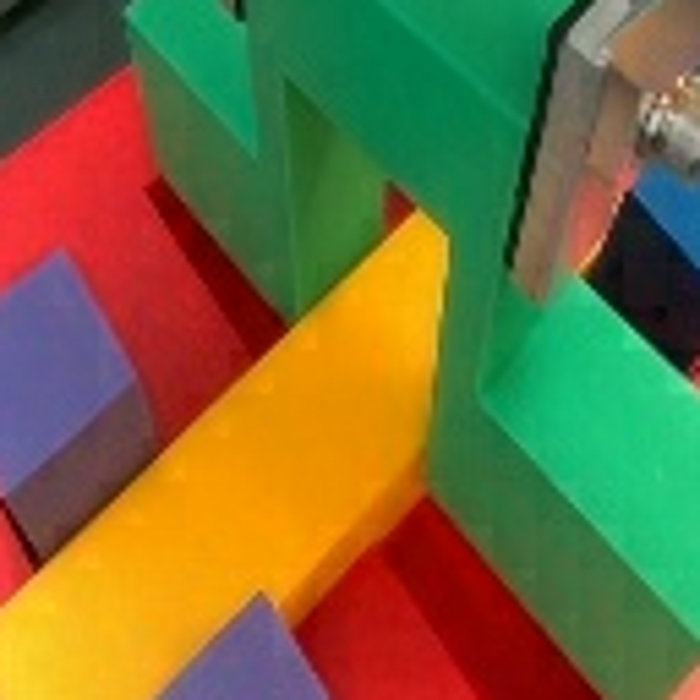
The photo places the spot at (287, 347) at a depth of 0.203 m.
Measured from the camera, the spot at (352, 226) is 0.211 m away.
The camera is separated from the spot at (117, 533) by 0.186 m.
The real-world distance between the spot at (123, 139) and the spot at (352, 226) is approximately 0.086 m.
